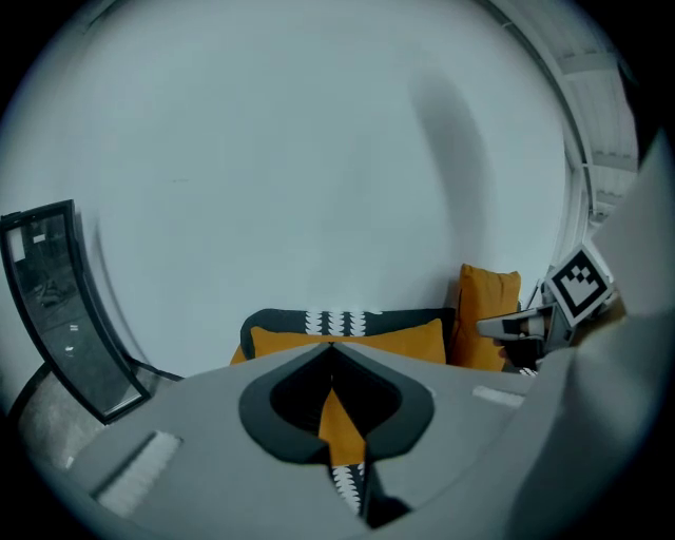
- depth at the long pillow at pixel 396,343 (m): 0.40
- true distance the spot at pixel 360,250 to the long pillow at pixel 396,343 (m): 0.28
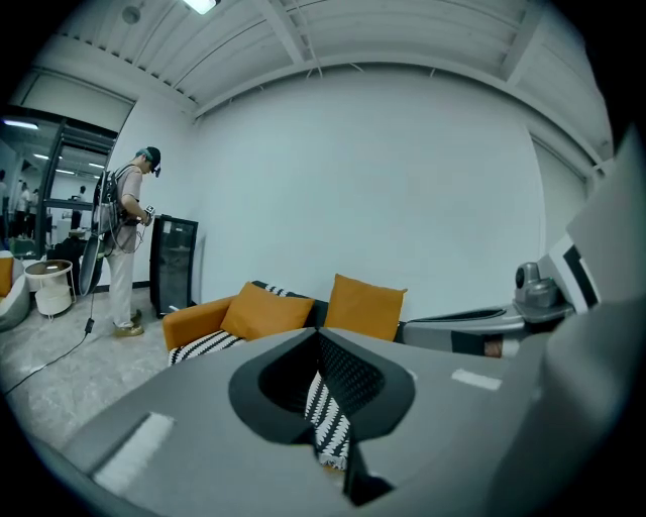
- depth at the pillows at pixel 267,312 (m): 0.83
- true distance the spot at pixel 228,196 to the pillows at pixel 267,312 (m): 1.21
